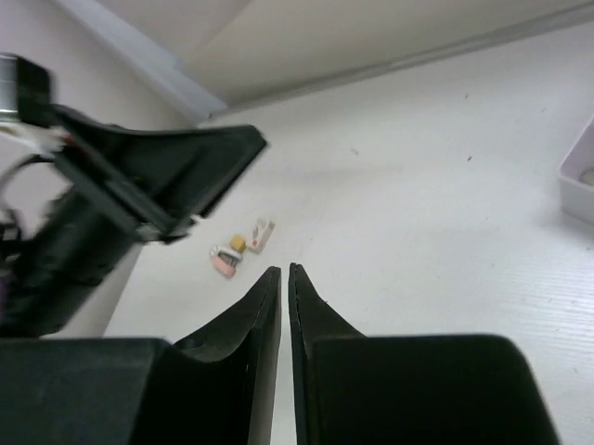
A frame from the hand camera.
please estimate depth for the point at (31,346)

3.4 cm

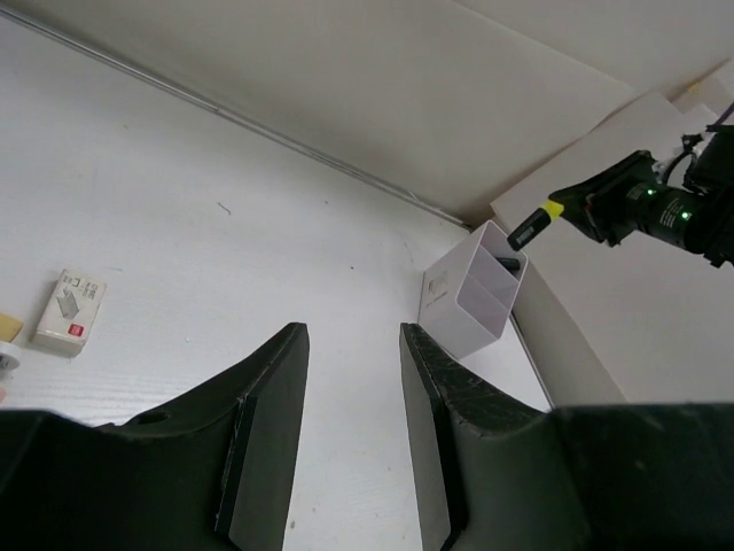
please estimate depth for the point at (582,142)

88.9 cm

